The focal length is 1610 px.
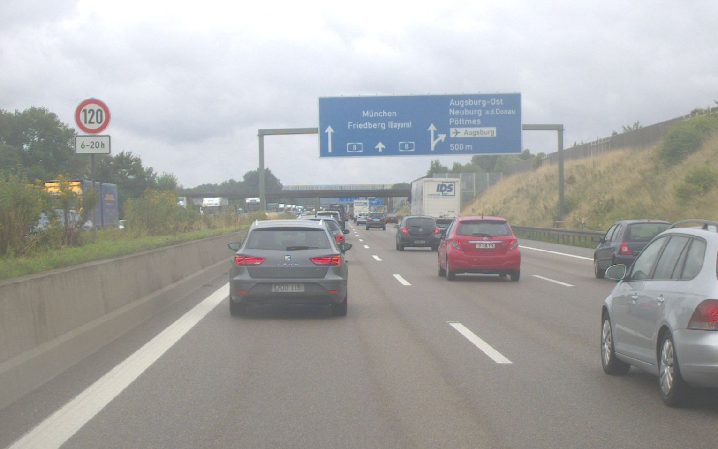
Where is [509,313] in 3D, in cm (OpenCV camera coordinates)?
(231, 135, 2474)

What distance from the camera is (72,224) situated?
26.5 m

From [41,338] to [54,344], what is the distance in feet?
1.73

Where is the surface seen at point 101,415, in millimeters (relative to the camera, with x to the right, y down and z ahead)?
(-1928, 1420, 11967)

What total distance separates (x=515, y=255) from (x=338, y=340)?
16.8 metres

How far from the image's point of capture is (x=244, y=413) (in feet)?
40.1

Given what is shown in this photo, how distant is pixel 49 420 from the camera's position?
11608mm

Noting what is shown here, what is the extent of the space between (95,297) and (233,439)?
6.76 metres

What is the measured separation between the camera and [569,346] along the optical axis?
18.5 m

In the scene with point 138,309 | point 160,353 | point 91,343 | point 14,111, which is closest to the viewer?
point 91,343

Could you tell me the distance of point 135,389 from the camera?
13.8m

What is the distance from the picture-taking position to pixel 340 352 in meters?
17.5

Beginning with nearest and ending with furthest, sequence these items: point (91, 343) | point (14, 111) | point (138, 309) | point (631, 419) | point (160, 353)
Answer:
1. point (631, 419)
2. point (91, 343)
3. point (160, 353)
4. point (138, 309)
5. point (14, 111)

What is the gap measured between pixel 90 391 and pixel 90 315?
299cm

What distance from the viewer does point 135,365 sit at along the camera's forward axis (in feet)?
51.9

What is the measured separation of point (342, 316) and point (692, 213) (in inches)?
2397

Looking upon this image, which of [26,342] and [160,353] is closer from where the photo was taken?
[26,342]

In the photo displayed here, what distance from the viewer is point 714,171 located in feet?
263

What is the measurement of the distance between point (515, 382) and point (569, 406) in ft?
6.09

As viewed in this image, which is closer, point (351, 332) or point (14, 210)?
point (351, 332)

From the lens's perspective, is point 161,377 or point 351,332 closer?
point 161,377

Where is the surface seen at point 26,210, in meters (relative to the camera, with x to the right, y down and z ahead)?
(-4.81, -0.20, 23.19)

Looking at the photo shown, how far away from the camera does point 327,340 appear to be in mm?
18887
